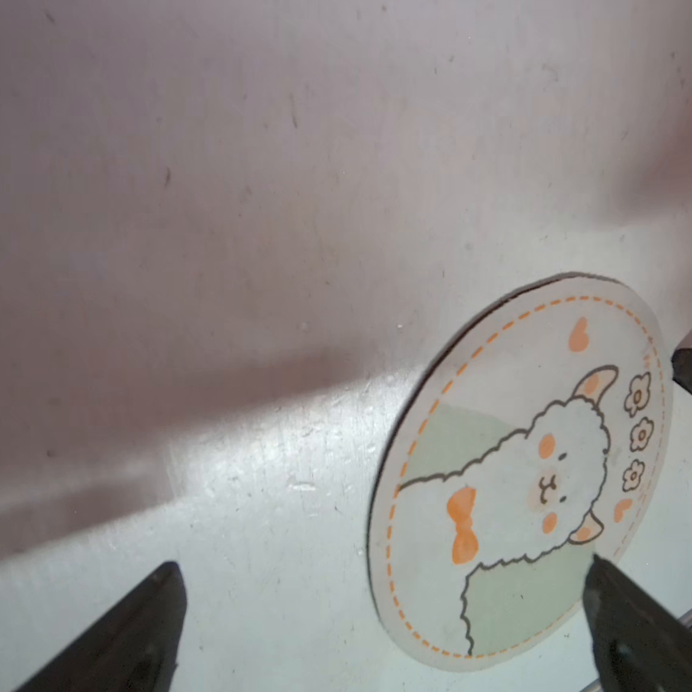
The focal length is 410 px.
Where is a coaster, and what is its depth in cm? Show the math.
Position in the image: (521, 464)
Endpoints: (433, 665), (604, 278)
Size in pixels = sqrt((604 - 433)^2 + (665 - 278)^2) = 423 px
True size: about 17.6 cm
Distance = focal length * true size / size in pixels = 410 * 17.6 / 423 = 17.1 cm
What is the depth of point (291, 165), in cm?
10.4
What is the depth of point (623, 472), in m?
0.212
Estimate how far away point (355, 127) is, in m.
0.109
